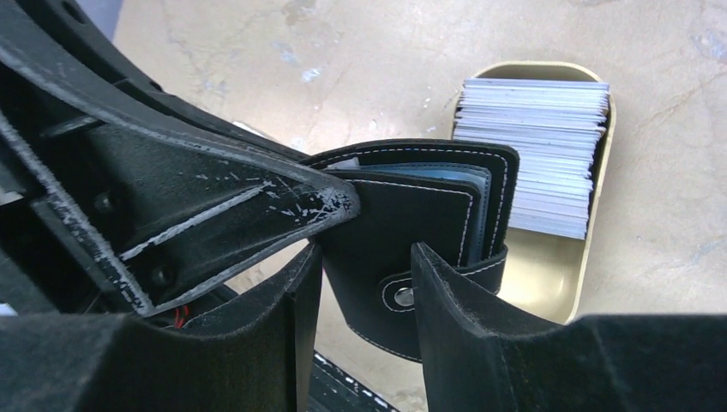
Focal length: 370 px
### what is the distance from camera to the spot at [208, 81] minus the distance to the spot at [392, 112]
(Unit: centimetres) Reply in plain English.
Roughly 9.0 centimetres.

### Determine whether the spot at [273, 215] is positioned at a distance of less than 9 centimetres from the camera. Yes or no?
no

### In this picture, how far from the camera is the spot at [574, 27] in centimetres? Reply in plain English.
Roughly 26.9 centimetres from the viewpoint.

### how far between the spot at [574, 27] and the spot at [273, 215]
(Unit: centimetres) Reply in plain English.
About 26.6 centimetres apart.

### Need to know if the spot at [397, 342] is further from the camera than the spot at [306, 259]. Yes or no?
yes

### 21 centimetres: is the spot at [303, 270] farther than that from the camera? Yes or no?
no

### How distant is the spot at [208, 81] from the spot at [303, 270] in centimetres? Reply in plain English.
Somewhere around 38.6 centimetres.

